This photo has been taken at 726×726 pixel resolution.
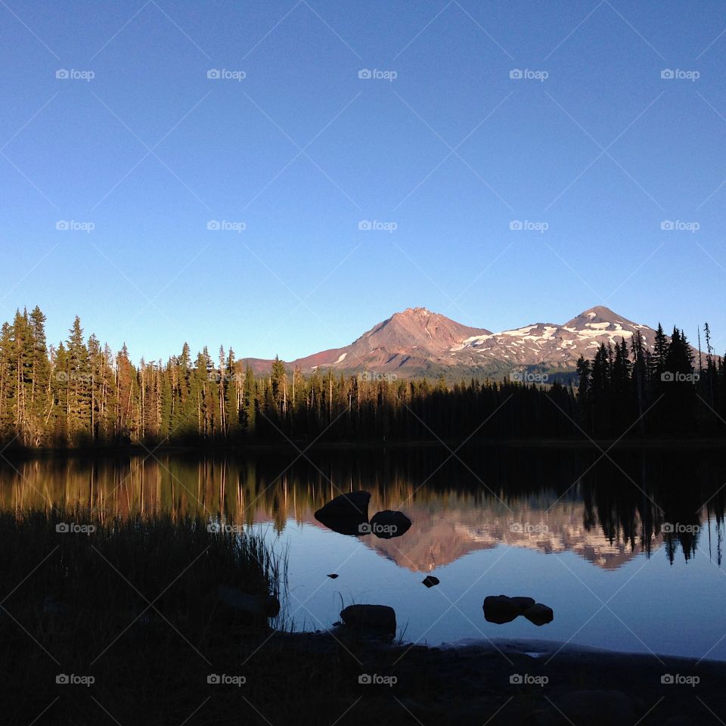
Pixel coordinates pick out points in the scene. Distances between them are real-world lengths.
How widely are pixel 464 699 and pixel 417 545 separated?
50.2 ft

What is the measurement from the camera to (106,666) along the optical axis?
372 inches

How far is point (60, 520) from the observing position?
61.2 feet

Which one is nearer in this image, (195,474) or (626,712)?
(626,712)

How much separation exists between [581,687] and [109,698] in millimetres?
7054

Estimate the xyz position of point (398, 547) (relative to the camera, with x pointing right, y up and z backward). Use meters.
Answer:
(1.37, -7.02, -25.12)

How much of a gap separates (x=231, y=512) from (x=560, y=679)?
23252mm

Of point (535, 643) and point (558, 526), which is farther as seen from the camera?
point (558, 526)

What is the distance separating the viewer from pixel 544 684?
35.3 ft

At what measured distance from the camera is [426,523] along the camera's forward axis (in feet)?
100

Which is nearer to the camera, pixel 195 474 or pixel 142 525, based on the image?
pixel 142 525

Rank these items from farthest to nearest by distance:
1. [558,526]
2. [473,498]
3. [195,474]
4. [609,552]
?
[195,474] > [473,498] > [558,526] > [609,552]

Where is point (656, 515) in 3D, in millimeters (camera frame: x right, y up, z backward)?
(13491, -7015, -30328)

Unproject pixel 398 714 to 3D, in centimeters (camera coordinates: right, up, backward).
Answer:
(47, -462, -866)

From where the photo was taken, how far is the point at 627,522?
94.6 feet

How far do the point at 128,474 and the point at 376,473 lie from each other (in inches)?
857

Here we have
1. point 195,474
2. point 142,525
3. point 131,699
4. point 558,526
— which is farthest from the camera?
point 195,474

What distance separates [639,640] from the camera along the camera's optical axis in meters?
13.8

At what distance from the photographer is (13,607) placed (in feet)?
39.0

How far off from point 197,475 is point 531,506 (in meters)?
31.8

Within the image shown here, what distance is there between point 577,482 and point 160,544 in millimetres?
37869

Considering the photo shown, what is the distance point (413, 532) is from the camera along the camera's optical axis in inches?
1116

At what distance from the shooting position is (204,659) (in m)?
10.5
